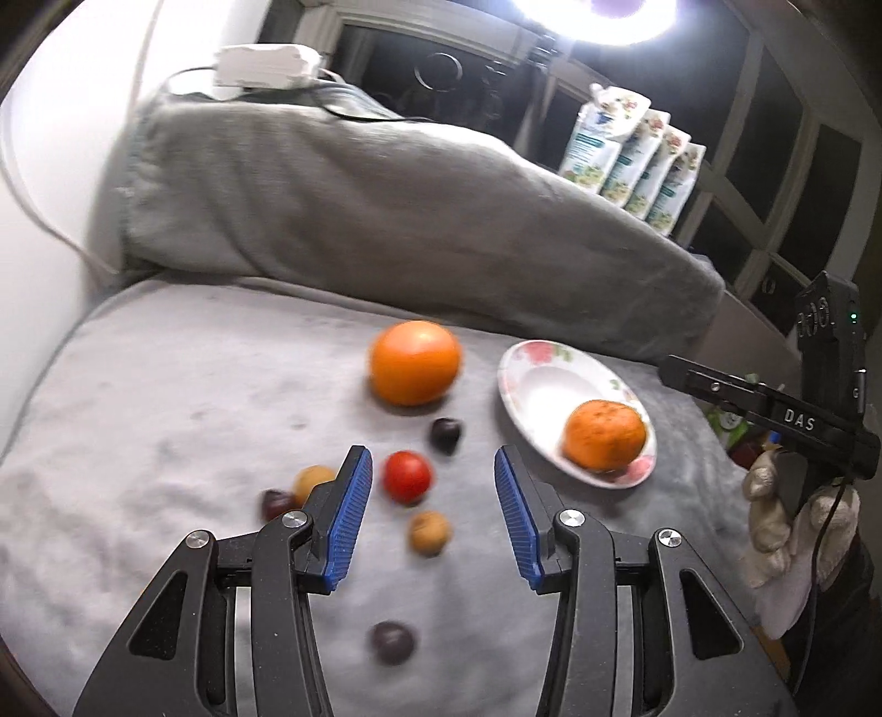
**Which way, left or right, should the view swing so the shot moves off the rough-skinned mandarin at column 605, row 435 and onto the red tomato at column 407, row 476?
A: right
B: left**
B

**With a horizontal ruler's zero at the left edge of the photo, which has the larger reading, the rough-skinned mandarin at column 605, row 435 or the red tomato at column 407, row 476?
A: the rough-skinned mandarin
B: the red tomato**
A

